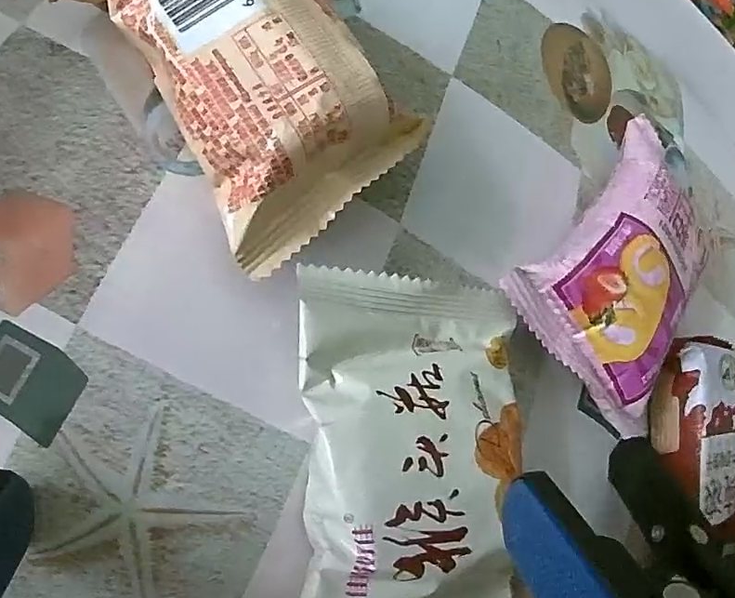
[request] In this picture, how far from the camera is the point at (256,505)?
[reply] 122 mm.
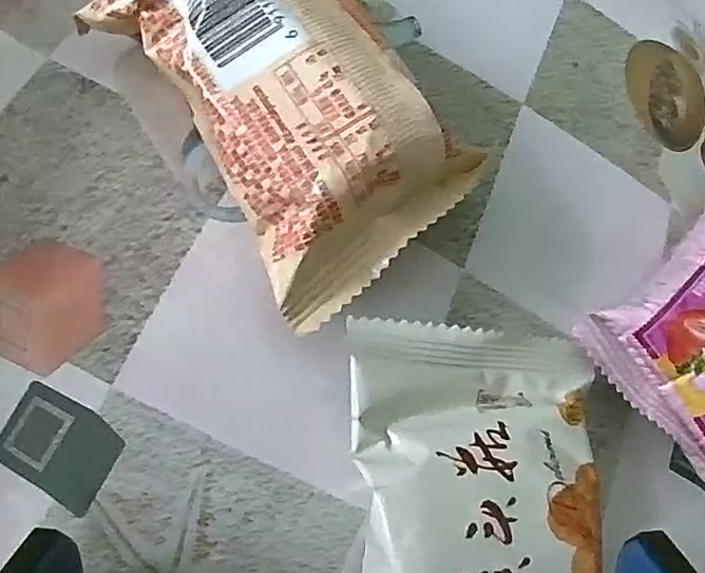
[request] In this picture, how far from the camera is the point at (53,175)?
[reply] 141 mm.
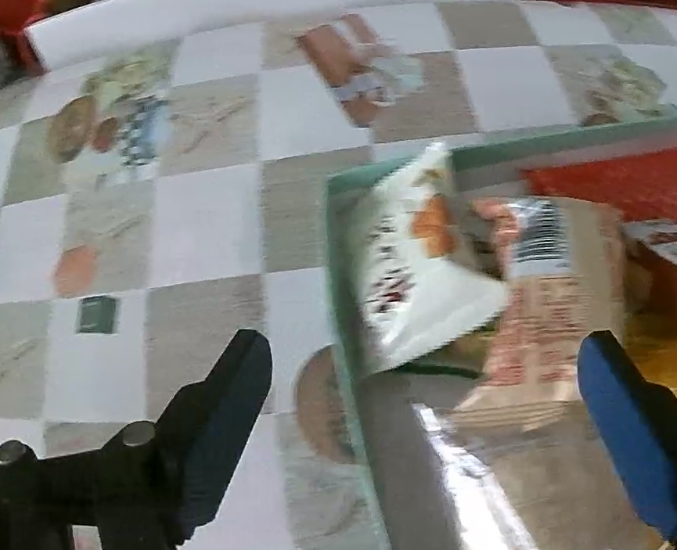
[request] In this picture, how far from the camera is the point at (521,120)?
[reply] 247 mm.
